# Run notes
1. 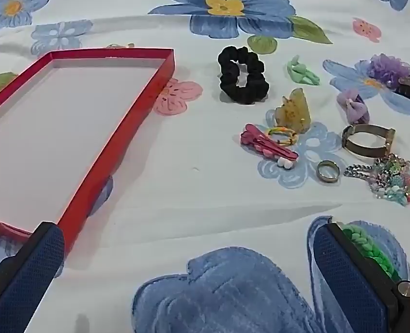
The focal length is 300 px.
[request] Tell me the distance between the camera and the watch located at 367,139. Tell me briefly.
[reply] I'd estimate 29.9 cm.
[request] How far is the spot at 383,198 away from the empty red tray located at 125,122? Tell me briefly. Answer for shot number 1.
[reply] Roughly 25.1 cm.
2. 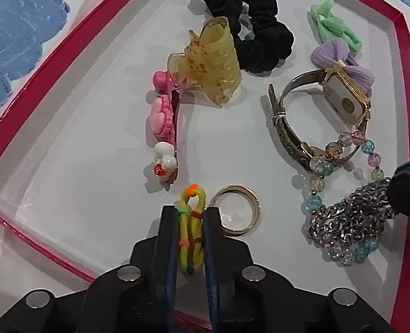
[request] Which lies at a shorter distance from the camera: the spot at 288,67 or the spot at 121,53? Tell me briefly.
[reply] The spot at 121,53 sits closer.
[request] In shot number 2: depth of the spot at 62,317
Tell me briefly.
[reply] 6.8 cm from the camera.
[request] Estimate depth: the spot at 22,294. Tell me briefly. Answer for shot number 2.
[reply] About 10.1 cm from the camera.
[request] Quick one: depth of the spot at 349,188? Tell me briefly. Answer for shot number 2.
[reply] That's 15.7 cm.
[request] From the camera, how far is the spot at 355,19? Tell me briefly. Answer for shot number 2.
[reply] It's about 23.5 cm away.
